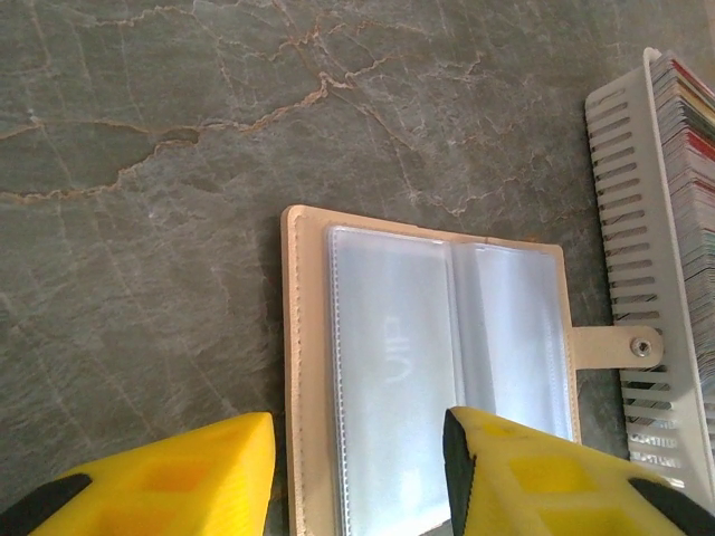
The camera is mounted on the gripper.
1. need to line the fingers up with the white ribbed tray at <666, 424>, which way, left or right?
From what I can see, right.
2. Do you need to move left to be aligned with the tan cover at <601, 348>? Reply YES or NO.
NO
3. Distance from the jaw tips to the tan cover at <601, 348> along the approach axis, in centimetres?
11.5 centimetres.
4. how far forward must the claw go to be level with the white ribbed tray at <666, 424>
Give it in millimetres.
Around 105 millimetres forward.
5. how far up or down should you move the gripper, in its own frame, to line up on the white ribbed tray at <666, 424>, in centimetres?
It's 10.3 centimetres down.
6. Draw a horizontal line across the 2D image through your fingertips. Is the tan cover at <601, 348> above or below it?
The tan cover at <601, 348> appears above the fingertips in the 2D image.
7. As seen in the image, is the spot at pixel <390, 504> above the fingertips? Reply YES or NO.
NO.
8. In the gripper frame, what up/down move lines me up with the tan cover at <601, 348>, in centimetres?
The gripper should go 6.1 centimetres down.
